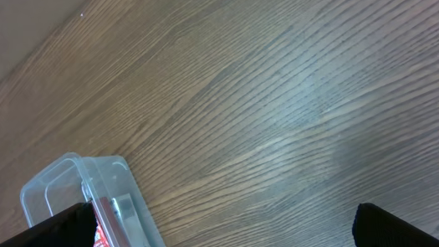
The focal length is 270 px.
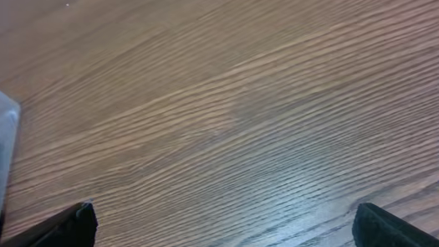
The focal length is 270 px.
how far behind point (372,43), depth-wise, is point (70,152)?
2.3 inches.
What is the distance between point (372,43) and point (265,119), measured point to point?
4.7 inches.
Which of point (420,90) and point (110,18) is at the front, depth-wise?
Point (420,90).
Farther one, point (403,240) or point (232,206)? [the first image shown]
Point (232,206).
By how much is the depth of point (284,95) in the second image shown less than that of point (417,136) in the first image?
2.4 inches.
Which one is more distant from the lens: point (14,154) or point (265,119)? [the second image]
Point (14,154).
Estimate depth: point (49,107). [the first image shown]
20.6 inches.
